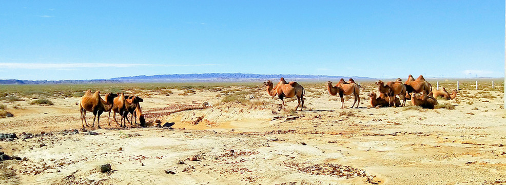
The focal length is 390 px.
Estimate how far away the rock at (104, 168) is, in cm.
735.2
